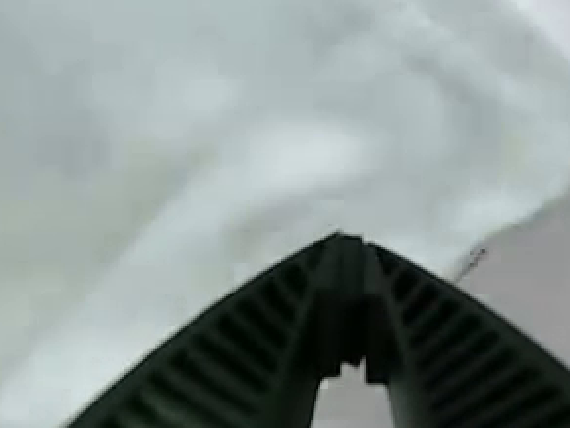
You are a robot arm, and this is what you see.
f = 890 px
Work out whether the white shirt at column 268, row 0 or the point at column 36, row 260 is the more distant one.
The point at column 36, row 260
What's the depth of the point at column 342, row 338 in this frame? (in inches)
~4.8 in
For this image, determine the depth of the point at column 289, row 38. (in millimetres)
~164 mm
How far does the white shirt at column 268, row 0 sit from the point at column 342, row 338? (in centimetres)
~6.9 cm
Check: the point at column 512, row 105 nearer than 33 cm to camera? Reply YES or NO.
YES
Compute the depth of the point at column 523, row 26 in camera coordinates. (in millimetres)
~157 mm
